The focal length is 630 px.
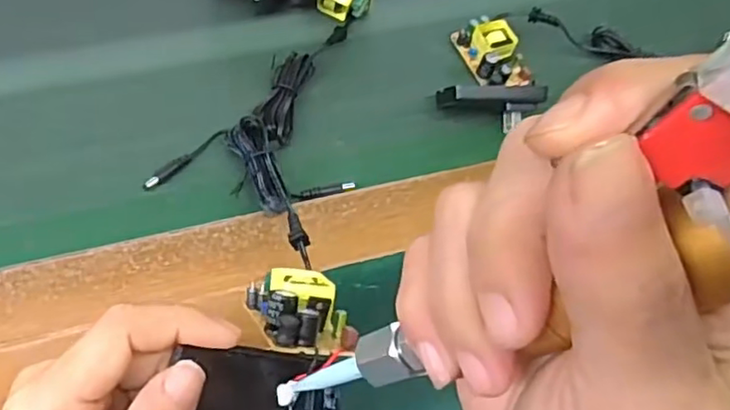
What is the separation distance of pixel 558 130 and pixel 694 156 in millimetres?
22

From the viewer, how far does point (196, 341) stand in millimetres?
220

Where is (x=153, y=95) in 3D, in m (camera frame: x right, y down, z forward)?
(-0.154, -0.079, 0.432)

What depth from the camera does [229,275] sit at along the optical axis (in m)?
0.382

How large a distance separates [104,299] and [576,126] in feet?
1.016

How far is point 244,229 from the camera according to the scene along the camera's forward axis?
39.7 cm

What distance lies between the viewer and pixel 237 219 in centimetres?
39.9

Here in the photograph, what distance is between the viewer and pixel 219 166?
1.365 ft

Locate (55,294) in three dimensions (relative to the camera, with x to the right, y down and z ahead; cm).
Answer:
(-18.6, 5.4, 35.1)

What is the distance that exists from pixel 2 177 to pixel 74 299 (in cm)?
11.1

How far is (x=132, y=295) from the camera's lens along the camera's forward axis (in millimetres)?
361

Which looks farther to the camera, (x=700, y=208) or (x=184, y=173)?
(x=184, y=173)

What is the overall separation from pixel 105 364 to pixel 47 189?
23.8 cm

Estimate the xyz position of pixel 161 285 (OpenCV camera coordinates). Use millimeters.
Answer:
(-125, 49, 368)

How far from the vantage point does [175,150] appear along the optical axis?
415 mm

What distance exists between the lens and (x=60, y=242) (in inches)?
14.72

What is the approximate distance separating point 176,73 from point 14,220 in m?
0.155

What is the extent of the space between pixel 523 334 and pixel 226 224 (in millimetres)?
281

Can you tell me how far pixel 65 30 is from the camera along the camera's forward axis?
44.6 centimetres
